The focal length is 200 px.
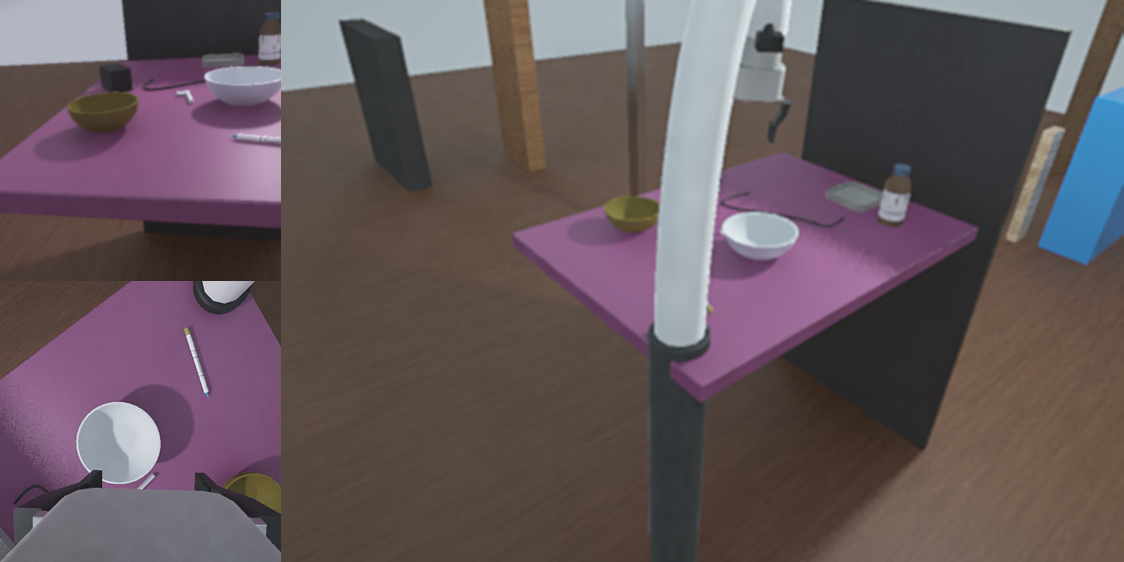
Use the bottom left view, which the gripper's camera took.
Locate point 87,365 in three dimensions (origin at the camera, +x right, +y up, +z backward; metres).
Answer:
(-0.092, 0.096, -0.352)

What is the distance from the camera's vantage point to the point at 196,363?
1.131 feet

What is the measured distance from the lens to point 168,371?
353mm

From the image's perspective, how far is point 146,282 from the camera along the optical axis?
1.098 feet

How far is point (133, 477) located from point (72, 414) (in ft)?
0.507

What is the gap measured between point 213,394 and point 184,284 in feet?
0.616

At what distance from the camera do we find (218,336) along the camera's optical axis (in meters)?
0.345

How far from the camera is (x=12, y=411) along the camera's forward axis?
1.188 feet

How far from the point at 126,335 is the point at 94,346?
0.190ft

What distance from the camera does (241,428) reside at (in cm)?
36.6

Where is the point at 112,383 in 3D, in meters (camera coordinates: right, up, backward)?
(-0.050, 0.066, -0.356)

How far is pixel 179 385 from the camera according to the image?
0.356 meters

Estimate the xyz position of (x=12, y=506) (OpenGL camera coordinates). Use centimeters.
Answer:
(-24.3, -16.1, -38.5)

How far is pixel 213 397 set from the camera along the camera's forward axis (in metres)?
0.358

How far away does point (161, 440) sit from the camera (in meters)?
0.368

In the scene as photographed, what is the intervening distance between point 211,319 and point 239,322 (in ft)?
0.153
